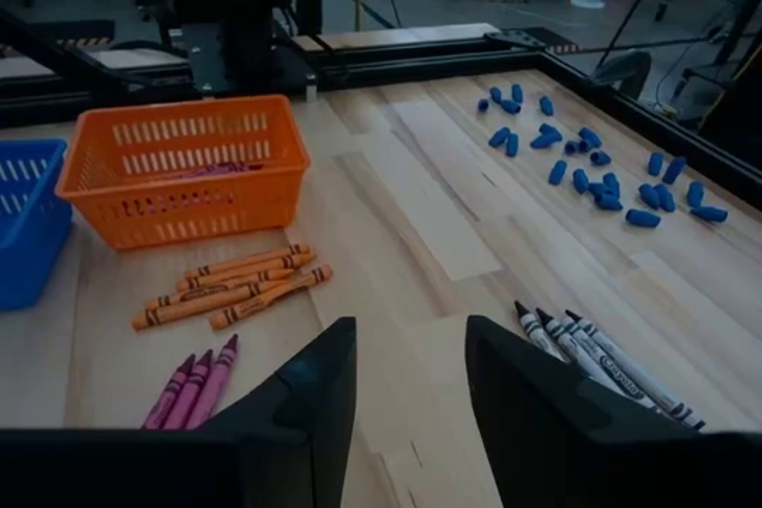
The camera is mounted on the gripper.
<question>If a person looks straight into the lens, is the grey crayon seen at <662, 395> on their left side relative to the magenta crayon seen at <201, 369>? Answer in JSON.</question>
<answer>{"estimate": "yes"}</answer>
<question>In a 180-degree rotated copy of this photo, is the gripper to the right of the grey crayon seen at <662, 395>? Answer in JSON.</question>
<answer>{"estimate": "yes"}</answer>
<question>If this photo were flipped top to bottom, which half would the orange basket seen at <147, 205> appear in, left or right? Answer in JSON.</question>
<answer>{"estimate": "left"}</answer>
